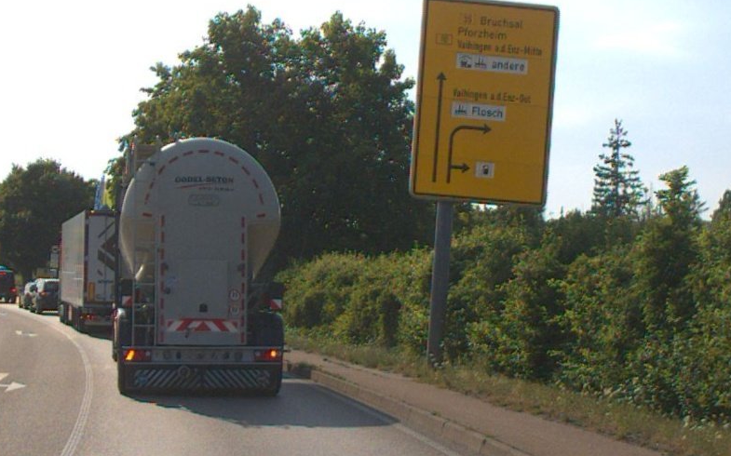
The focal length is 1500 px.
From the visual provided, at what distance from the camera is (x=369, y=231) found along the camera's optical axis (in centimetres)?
6356

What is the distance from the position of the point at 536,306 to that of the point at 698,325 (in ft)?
16.4

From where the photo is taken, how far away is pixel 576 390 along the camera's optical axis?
69.3 feet

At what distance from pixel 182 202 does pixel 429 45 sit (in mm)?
6980

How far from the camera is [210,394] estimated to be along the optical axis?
2335cm

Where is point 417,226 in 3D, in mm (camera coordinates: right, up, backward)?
(2025, 64, -59215)

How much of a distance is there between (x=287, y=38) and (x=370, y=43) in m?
3.99

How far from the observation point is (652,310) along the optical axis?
18.7m

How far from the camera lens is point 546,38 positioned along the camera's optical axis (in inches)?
1098

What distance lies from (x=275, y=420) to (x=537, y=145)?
10.6m

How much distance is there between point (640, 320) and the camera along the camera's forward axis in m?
19.2

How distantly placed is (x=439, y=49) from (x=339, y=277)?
52.0 feet

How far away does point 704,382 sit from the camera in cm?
1655

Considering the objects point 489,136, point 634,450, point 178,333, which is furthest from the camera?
point 489,136

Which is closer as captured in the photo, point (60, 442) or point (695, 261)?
point (60, 442)

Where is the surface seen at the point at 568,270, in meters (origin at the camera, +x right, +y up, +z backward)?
(2.93, -0.59, -22.05)

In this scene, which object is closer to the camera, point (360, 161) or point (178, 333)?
point (178, 333)

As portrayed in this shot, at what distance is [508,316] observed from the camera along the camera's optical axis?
2250 cm

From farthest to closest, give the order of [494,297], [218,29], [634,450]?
[218,29]
[494,297]
[634,450]

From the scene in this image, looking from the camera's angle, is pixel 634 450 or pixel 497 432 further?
pixel 497 432

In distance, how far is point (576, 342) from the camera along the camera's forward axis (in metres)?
21.4

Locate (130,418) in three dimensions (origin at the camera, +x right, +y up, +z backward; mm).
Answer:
(-2943, -2267, -18632)

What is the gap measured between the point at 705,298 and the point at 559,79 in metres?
10.9
